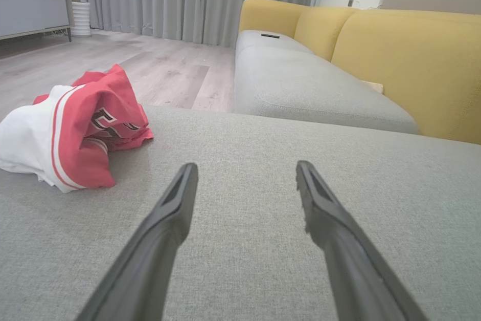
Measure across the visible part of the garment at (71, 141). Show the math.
Physical size ≈ 17.4 cm
Edge pixels: (10, 171), (142, 107)
Size in pixels = sqrt((142 - 10)^2 + (171 - 107)^2) = 147 px
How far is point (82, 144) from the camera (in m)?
0.240
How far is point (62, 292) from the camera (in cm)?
18.6
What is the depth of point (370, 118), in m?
0.768
